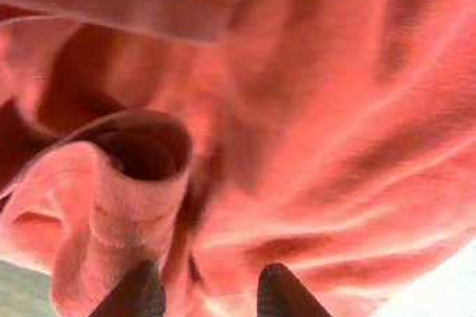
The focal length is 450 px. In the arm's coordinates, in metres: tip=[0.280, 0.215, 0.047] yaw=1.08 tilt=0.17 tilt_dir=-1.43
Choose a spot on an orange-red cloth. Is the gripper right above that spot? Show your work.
Orange-red cloth: at (372, 28)
Where the gripper would land: (222, 201)
Offset right in the image ≈ 0.030 m
Offset up in the image ≈ 0.046 m
Image right, in the arm's axes = (cos(yaw), sin(yaw)) = (cos(1.08), sin(1.08)) = (0.471, 0.882)
Image up, in the arm's axes = (-sin(yaw), cos(yaw)) = (-0.882, 0.471)
Move = offset right * image right + offset up * image up = 0.030 * (0.471, 0.882) + 0.046 * (-0.882, 0.471) = (-0.026, 0.048) m
Goal = tip + move = (0.280, 0.215) + (-0.026, 0.048) = (0.254, 0.263) m
Distance to move = sqrt((-0.026)^2 + 0.048^2) = 0.055 m
Lined up (within 0.02 m)? 0.055 >= 0.02, so no
